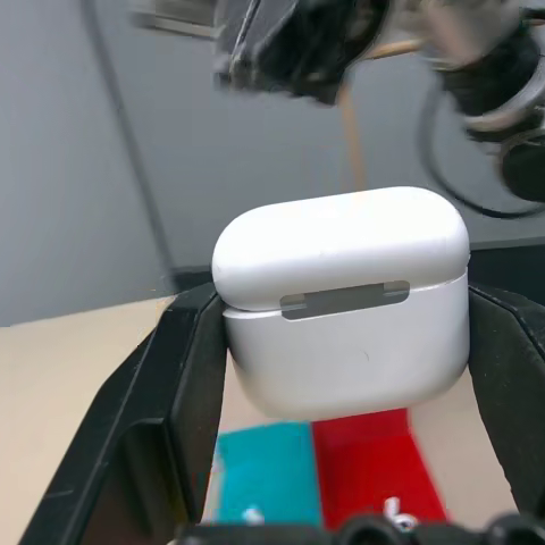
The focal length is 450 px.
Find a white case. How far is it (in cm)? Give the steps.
Position in the image: (342, 300)
Edge pixels: (226, 322), (466, 287)
Size in pixels = √((466 - 226)² + (322 - 287)²) = 243 px
Physical size ≈ 4.7 cm
Depth = focal length · physical size / size in pixels = 450 · 4.7 / 243 = 8.7 cm
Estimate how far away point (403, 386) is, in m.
0.090
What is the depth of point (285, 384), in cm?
9.0
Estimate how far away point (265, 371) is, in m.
0.089
